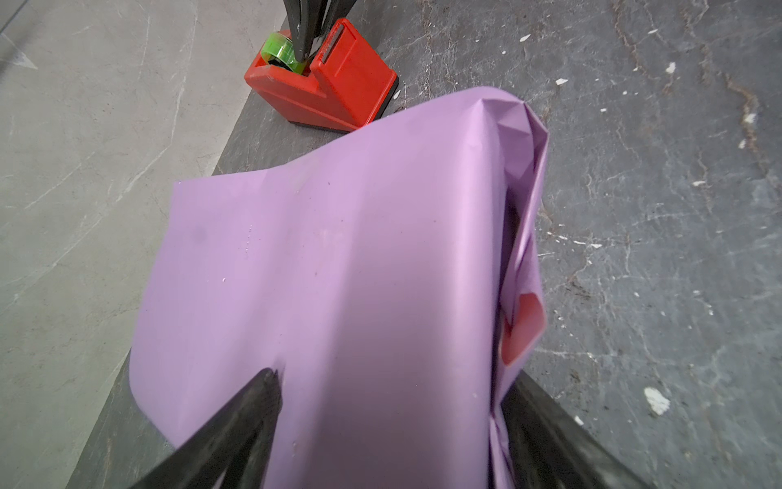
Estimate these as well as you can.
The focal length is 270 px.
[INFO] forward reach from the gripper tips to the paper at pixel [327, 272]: 2.2 cm
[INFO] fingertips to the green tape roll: 27.7 cm
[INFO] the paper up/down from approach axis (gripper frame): 3.1 cm up
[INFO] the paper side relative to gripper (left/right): left
